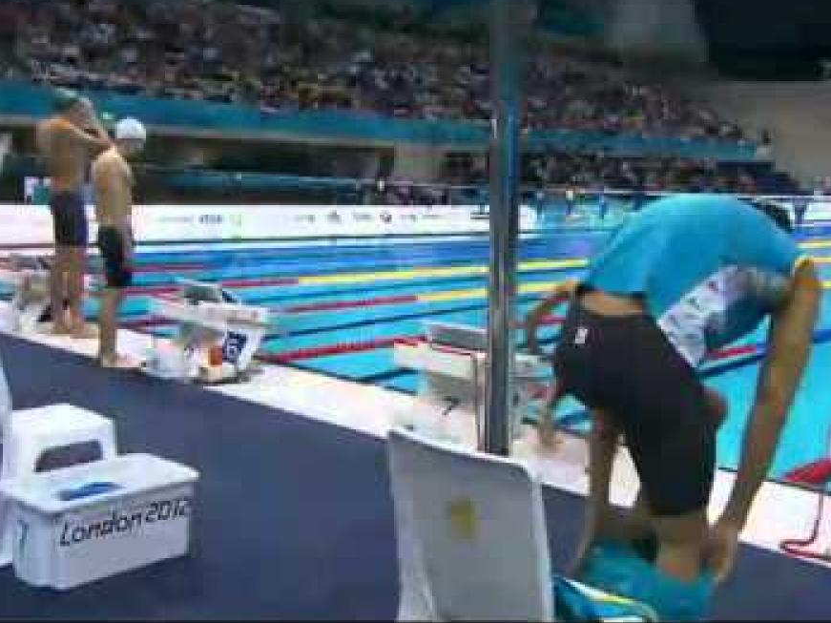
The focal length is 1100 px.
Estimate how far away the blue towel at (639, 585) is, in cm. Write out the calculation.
Edges: (590, 553), (710, 607)
Physical span ≈ 23.0 cm
Span in the image = sqrt((710 - 590)^2 + (607 - 553)^2) = 132 px
Distance from the camera = focal length * physical span / span in the image = 1100 * 23.0 / 132 = 191.7 cm
